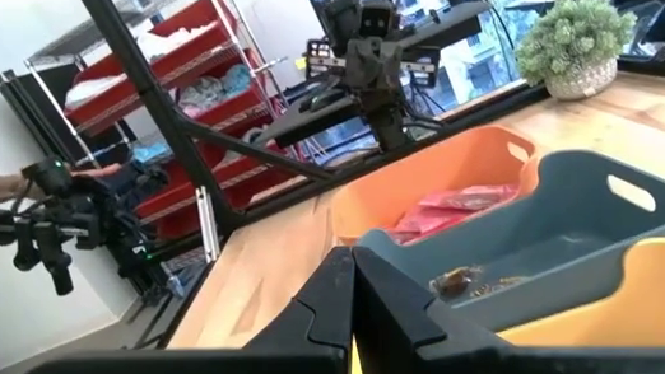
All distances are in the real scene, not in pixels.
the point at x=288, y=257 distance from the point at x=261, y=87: 6.2 feet
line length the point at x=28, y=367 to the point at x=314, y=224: 9.8 feet
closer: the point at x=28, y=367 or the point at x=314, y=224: The point at x=314, y=224
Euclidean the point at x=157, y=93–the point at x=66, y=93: 7.3 feet
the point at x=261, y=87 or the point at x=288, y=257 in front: The point at x=288, y=257
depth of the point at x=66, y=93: 8.0 feet
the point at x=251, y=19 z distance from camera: 9.3 feet
